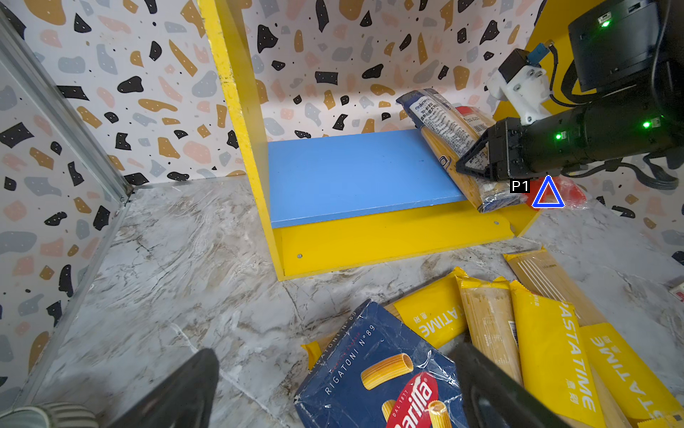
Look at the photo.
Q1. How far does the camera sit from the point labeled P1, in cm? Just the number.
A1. 34.0

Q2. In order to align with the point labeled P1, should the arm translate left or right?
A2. right

